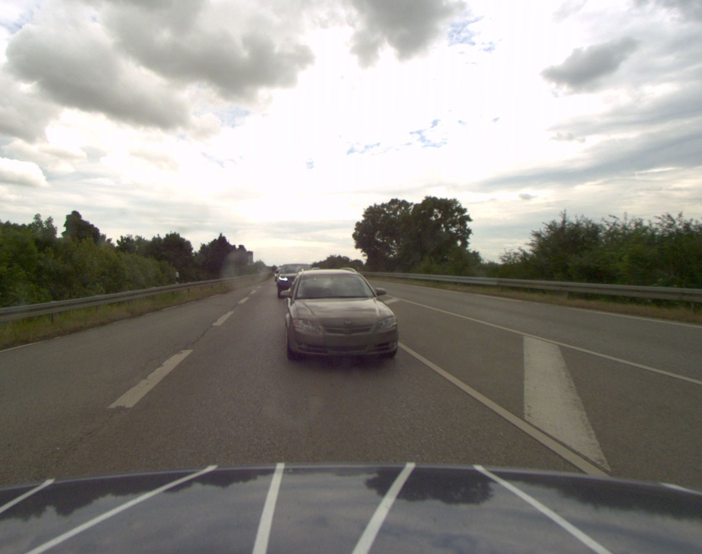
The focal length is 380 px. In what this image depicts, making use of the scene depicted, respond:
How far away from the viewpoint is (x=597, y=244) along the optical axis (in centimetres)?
1732

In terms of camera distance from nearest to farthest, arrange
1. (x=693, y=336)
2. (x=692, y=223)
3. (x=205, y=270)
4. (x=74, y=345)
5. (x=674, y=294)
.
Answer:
(x=74, y=345), (x=693, y=336), (x=674, y=294), (x=692, y=223), (x=205, y=270)

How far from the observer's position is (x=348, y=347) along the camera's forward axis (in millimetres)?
5683

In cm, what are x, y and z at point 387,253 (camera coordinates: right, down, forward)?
(391, -291, 4904)

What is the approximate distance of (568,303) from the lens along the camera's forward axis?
1456 centimetres

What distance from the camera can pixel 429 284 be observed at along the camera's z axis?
2630cm

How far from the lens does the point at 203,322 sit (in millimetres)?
10875

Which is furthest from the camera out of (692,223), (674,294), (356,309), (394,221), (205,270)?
(205,270)

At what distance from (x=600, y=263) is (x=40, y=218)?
29.0 metres

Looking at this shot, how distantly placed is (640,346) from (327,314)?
591cm

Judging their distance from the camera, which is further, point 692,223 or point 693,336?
point 692,223

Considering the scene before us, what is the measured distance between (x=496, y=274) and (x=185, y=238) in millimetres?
53872

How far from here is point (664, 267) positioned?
13.4m

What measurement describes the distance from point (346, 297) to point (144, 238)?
7593 cm

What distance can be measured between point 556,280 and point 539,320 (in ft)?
22.2

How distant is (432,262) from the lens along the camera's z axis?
131 feet

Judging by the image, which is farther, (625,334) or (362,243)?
(362,243)

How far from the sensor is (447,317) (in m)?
11.9

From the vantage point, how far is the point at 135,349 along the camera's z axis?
24.0ft

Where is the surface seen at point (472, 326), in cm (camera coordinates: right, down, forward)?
(288, 122, 1037)

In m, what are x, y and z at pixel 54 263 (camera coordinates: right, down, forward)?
(-18.00, -0.81, 20.37)

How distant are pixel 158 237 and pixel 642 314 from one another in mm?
63732
